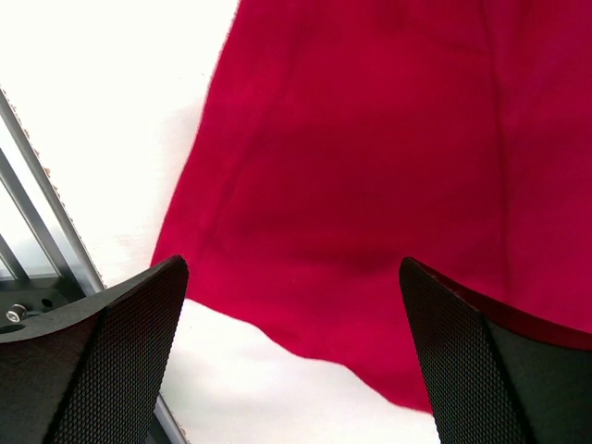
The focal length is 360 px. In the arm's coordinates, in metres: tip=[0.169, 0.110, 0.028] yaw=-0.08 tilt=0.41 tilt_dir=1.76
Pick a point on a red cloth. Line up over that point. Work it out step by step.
Red cloth: at (375, 133)
Going straight down, the gripper lands at: (295, 245)
Gap right in the picture ≈ 0.030 m
Gap up in the picture ≈ 0.053 m
Picture right, in the arm's axes = (cos(yaw), sin(yaw)) = (cos(-0.08), sin(-0.08)) = (0.997, -0.080)
Picture up, in the arm's axes = (-sin(yaw), cos(yaw)) = (0.080, 0.997)
Move = gap right * picture right + gap up * picture up = 0.030 * (0.997, -0.080) + 0.053 * (0.080, 0.997) = (0.034, 0.050) m
Target = tip + move = (0.169, 0.110) + (0.034, 0.050) = (0.203, 0.160) m
Length of the move = sqrt(0.034^2 + 0.050^2) = 0.060 m
Already lined up (within 0.02 m)? 0.060 >= 0.02, so no
